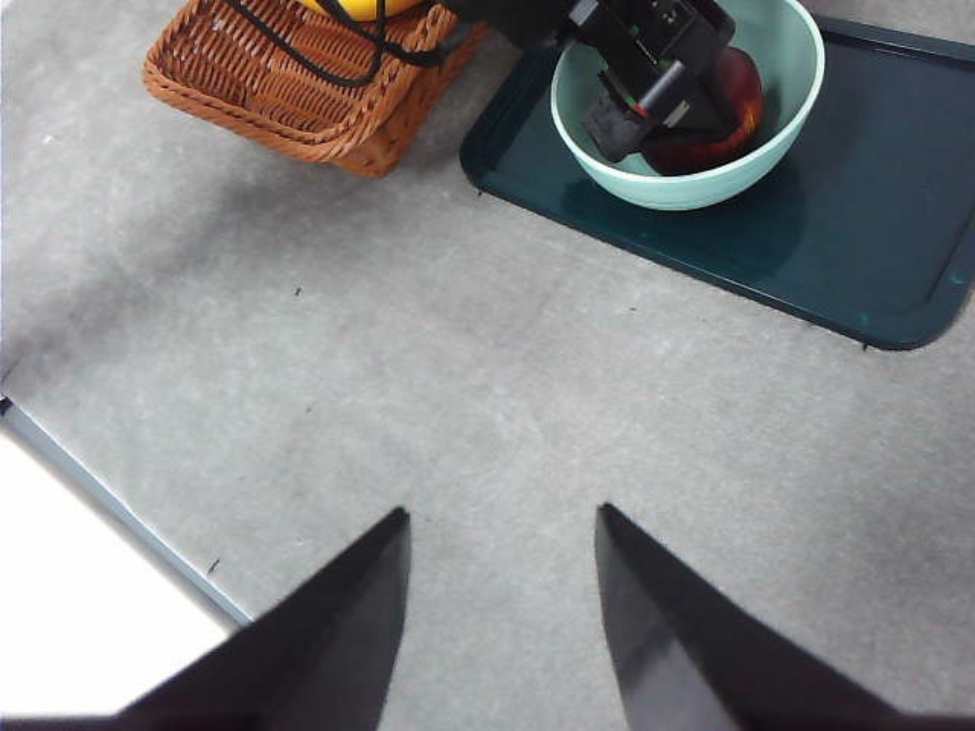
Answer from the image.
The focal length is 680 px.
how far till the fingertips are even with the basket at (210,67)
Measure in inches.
15.4 inches
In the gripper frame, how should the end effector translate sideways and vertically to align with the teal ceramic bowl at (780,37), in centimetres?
Right 12.9 centimetres / up 9.7 centimetres
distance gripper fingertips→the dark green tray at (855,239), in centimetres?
26.8 centimetres
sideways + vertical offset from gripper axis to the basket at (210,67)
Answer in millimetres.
Left 190 millimetres / up 89 millimetres
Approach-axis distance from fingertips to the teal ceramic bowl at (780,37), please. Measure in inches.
9.7 inches
